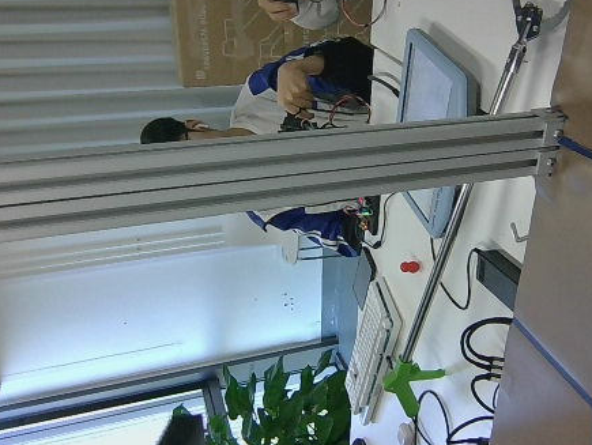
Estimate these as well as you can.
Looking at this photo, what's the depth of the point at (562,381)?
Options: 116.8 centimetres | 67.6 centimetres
67.6 centimetres
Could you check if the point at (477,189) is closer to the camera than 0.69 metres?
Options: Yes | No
No
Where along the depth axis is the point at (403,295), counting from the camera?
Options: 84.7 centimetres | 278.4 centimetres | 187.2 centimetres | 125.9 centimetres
125.9 centimetres
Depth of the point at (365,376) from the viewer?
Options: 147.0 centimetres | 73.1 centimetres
147.0 centimetres
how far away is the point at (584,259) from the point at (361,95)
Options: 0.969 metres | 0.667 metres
0.969 metres
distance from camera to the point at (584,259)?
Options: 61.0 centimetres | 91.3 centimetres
61.0 centimetres
